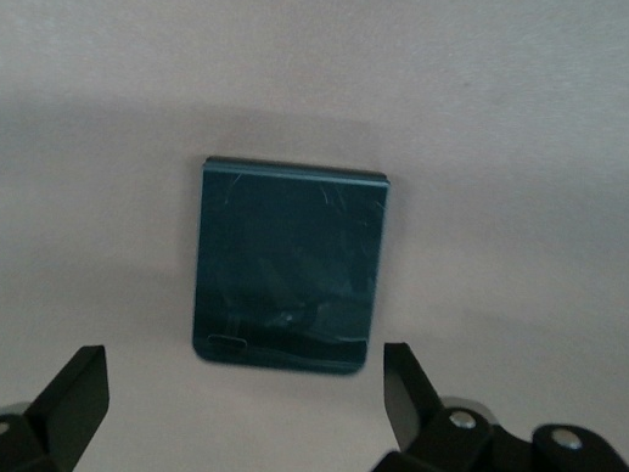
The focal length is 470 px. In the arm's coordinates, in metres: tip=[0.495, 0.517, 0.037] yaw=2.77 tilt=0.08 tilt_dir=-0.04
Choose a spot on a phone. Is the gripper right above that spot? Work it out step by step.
Phone: at (291, 265)
Spot straight below the gripper: (252, 326)
Offset right in the picture ≈ 0.015 m
Offset up in the picture ≈ 0.024 m
Picture right, in the arm's axes = (cos(yaw), sin(yaw)) = (cos(2.77), sin(2.77)) = (-0.932, 0.363)
Picture up, in the arm's axes = (-sin(yaw), cos(yaw)) = (-0.363, -0.932)
Move = offset right × picture right + offset up × picture up = 0.015 × (-0.932, 0.363) + 0.024 × (-0.363, -0.932) = (-0.023, -0.017) m
Goal = tip + move = (0.495, 0.517) + (-0.023, -0.017) = (0.472, 0.500) m
Length of the move = √((-0.023)² + (-0.017)²) = 0.029 m
Lined up (within 0.02 m)? 0.029 ≥ 0.02, so no
